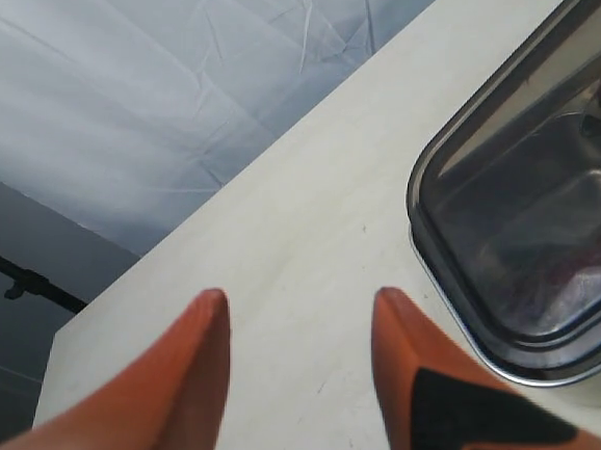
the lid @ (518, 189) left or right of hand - Right.
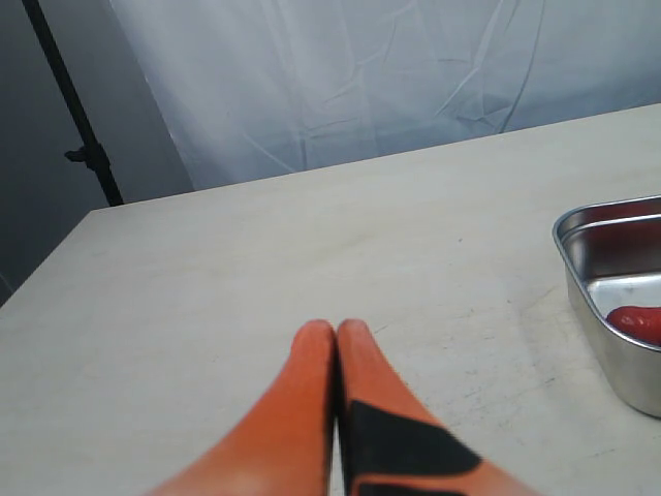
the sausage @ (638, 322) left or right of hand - Right.
